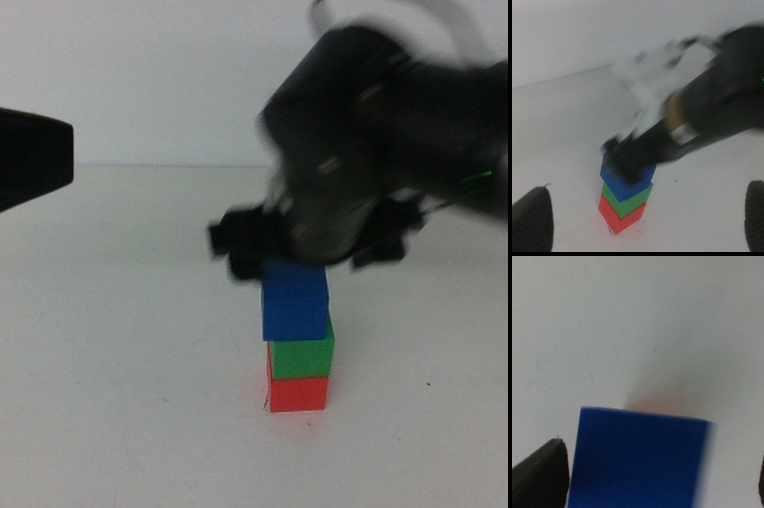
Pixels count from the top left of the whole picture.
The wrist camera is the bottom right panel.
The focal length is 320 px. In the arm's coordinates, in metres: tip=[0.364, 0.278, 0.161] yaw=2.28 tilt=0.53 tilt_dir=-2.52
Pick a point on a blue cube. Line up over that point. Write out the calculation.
Blue cube: pixel (639, 461)
Where the gripper would land: (656, 465)
Error right in the picture ≈ -0.007 m
Error up in the picture ≈ 0.002 m
Picture right, in the arm's axes = (cos(yaw), sin(yaw)) = (cos(2.28), sin(2.28)) = (-0.651, 0.759)
Picture up, in the arm's axes = (-sin(yaw), cos(yaw)) = (-0.759, -0.651)
Move = error right · picture right + error up · picture up = -0.007 · (-0.651, 0.759) + 0.002 · (-0.759, -0.651) = (0.003, -0.007) m
Target = tip + move = (0.364, 0.278) + (0.003, -0.007) = (0.367, 0.271) m
Length of the move = √(0.003² + (-0.007)²) = 0.008 m
Lined up to begin with (within 0.02 m)? 0.008 < 0.02, so yes
